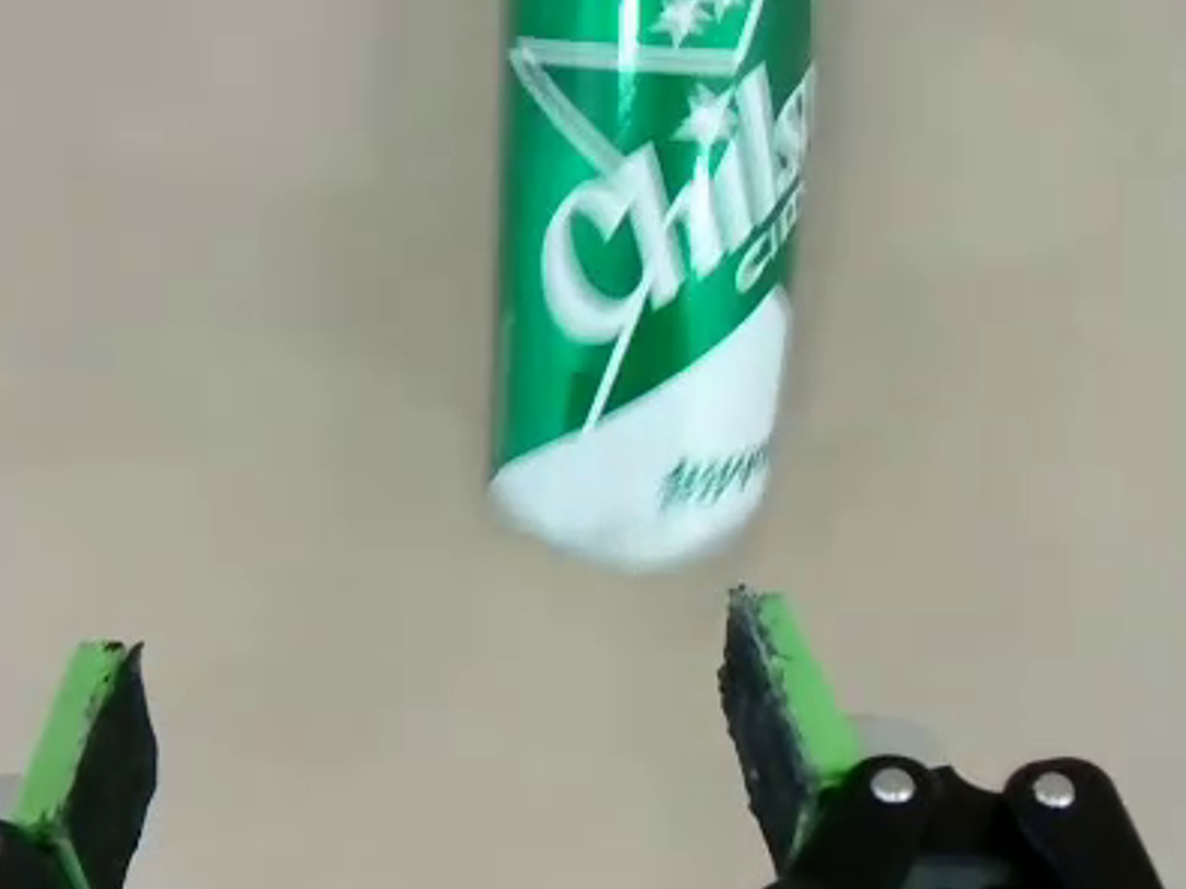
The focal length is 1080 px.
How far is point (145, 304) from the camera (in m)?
0.254
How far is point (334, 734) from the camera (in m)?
0.276
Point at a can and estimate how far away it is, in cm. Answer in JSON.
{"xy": [662, 76], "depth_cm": 15.2}
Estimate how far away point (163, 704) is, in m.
0.293
